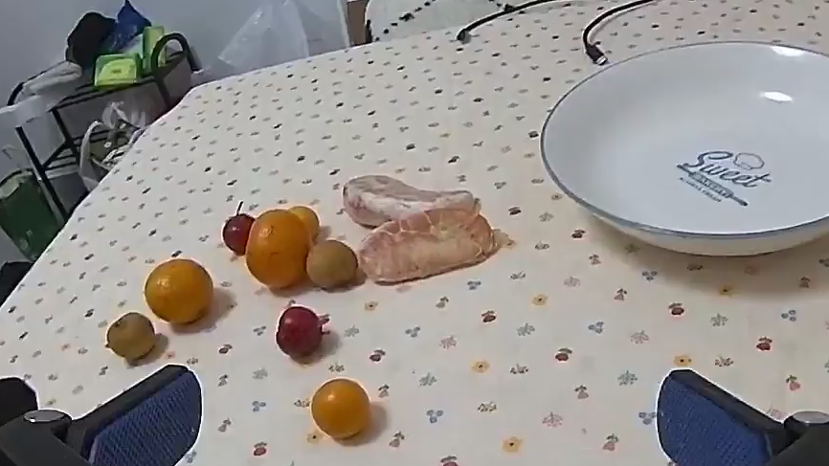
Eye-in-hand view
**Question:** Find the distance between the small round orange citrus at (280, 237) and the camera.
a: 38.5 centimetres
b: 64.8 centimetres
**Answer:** a

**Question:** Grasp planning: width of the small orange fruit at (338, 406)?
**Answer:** 2.5 centimetres

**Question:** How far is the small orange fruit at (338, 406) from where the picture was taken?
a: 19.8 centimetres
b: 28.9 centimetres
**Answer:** b

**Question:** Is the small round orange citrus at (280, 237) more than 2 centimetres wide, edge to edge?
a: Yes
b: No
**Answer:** a

